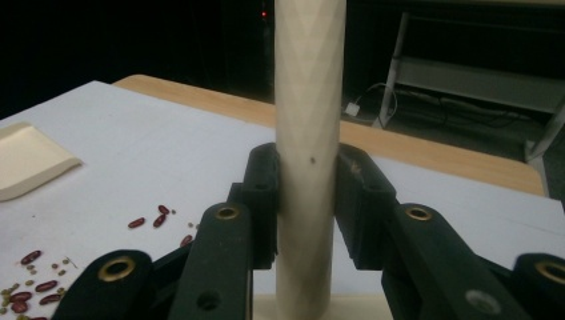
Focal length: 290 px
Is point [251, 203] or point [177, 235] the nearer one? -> point [251, 203]
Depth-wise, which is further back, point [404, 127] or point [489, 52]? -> point [404, 127]
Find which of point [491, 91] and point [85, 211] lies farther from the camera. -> point [491, 91]
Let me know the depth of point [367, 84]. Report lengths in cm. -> 176 centimeters
